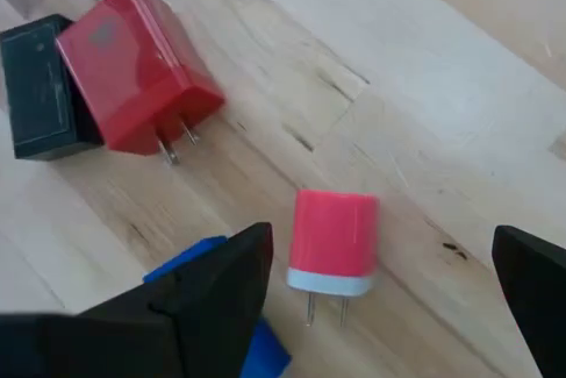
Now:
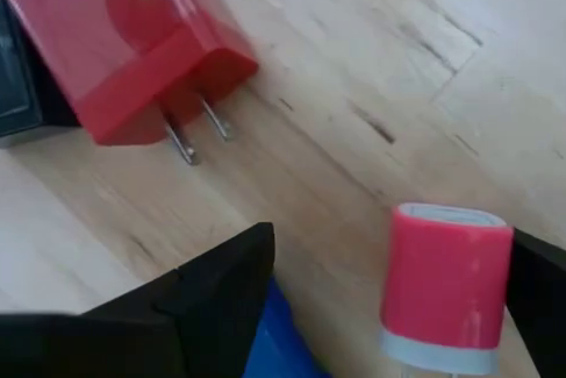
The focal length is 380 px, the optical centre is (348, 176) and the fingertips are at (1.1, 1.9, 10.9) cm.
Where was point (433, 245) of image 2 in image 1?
[322, 207]
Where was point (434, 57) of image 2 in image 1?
[338, 92]
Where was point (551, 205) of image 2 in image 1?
[421, 191]
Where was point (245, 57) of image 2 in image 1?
[213, 94]
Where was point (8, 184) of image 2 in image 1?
[48, 187]
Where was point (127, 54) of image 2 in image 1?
[134, 90]
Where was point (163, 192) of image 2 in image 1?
[154, 190]
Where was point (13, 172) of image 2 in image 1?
[52, 179]
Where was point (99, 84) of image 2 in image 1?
[115, 111]
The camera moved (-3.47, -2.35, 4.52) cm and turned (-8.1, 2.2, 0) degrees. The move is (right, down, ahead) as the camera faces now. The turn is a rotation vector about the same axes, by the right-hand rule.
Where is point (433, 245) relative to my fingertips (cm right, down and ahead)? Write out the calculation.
Match in image 1: (322, 207)
Lens distortion: small
Without the rotation = (322, 207) rotated by (8.1, -2.2, 0) degrees = (307, 153)
Shift in x = 307 - 433 = -126 px
Pixels from centre = 307 - 348 = -41 px
Depth = (focal length * move right - pixels from centre * move ahead) / shift = (380 * (-3.47) - (-41) * 4.52) / (-126) = (-1318.6 - (-185.32)) / (-126) = -1133.28 / (-126) = 9.0 cm
Right of the camera = (x - centre x) * depth / focal length = (433 - 348) * 9.0 / 380 = 2.0 cm
Down from the camera = (y - centre y) * depth / focal length = (245 - 176) * 9.0 / 380 = 1.6 cm
From the fingertips = (right, down, depth) - fingertips = (2.0, 1.6, 9.0) - (1.1, 1.9, 10.9) = (0.9, -0.3, -1.9) cm
If I closed now, would that point be between the fingertips? yes
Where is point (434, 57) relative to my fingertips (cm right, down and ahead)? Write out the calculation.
Match in image 1: (338, 92)
Lens distortion: small
Without the rotation = (338, 92) rotated by (8.1, -2.2, 0) degrees = (323, 33)
Shift in x = 323 - 434 = -111 px
Pixels from centre = 323 - 348 = -25 px
Depth = (focal length * move right - pixels from centre * move ahead) / shift = (380 * (-3.47) - (-25) * 4.52) / (-111) = (-1318.6 - (-113)) / (-111) = -1205.6 / (-111) = 10.9 cm
Right of the camera = (x - centre x) * depth / focal length = (434 - 348) * 10.9 / 380 = 2.5 cm
Down from the camera = (y - centre y) * depth / focal length = (57 - 176) * 10.9 / 380 = -3.4 cm
From the fingertips = (right, down, depth) - fingertips = (2.5, -3.4, 10.9) - (1.1, 1.9, 10.9) = (1.4, -5.3, 0.0) cm
If I closed now, would that point be between the fingertips? no
